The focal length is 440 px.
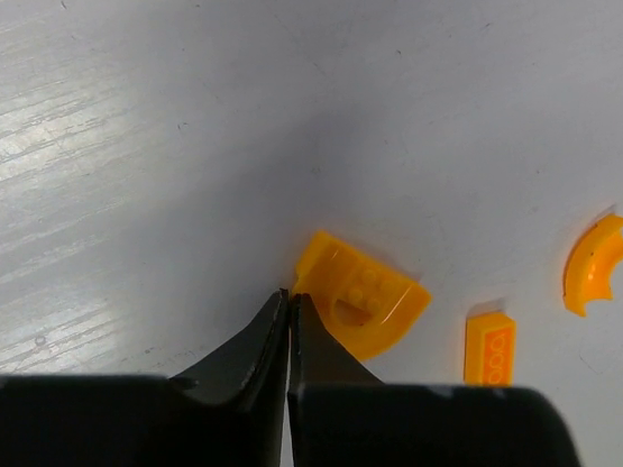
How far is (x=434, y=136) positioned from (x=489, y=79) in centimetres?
2.7

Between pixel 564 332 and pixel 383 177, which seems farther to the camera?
pixel 564 332

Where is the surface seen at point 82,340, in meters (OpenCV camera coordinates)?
(-0.072, 0.034, 0.135)

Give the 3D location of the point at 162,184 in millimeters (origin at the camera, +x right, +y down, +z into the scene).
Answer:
(-44, -14, 129)

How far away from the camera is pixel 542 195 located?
6.65 inches

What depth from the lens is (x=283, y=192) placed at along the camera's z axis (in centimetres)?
14.0

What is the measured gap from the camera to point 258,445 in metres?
0.07

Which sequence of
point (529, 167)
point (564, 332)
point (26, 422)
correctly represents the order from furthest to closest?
point (564, 332) → point (529, 167) → point (26, 422)

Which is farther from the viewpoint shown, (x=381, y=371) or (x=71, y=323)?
(x=381, y=371)

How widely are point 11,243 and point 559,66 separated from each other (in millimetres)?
185

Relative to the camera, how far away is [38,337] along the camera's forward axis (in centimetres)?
13.1

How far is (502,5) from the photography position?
143 mm

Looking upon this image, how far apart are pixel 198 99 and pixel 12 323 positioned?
86 millimetres

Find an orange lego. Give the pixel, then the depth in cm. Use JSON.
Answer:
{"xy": [360, 307], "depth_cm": 15.1}

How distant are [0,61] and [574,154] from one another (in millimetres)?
188

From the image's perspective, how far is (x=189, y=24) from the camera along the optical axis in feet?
0.39

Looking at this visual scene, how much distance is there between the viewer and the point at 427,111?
14.6cm

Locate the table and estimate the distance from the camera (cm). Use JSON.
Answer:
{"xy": [175, 110], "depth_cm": 12.5}

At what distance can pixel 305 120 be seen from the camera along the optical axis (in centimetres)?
13.6
